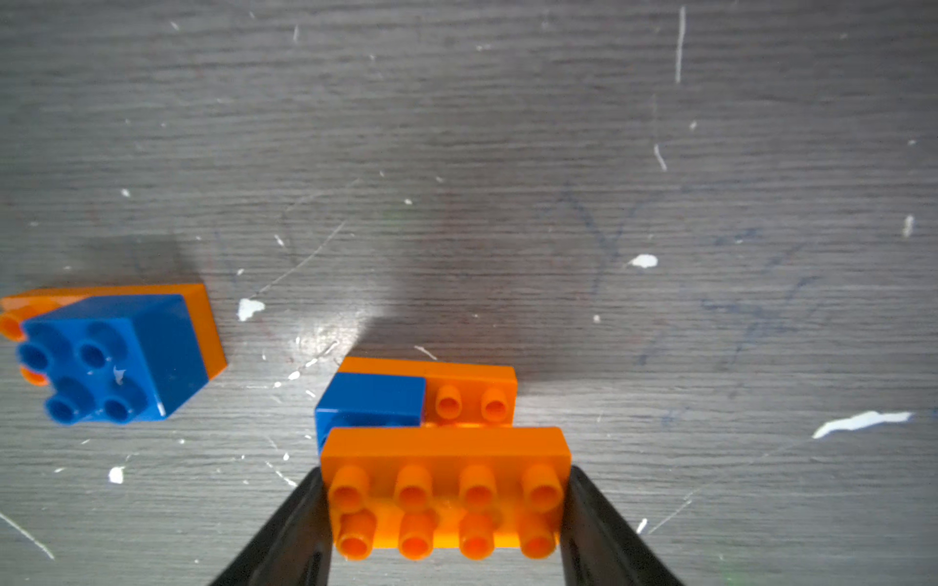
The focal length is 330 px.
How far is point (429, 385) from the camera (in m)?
0.11
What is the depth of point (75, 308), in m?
0.10
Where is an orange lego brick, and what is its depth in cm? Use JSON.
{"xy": [447, 487], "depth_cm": 8.2}
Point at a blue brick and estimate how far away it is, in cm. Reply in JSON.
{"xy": [363, 399], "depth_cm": 9.9}
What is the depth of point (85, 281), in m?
0.11
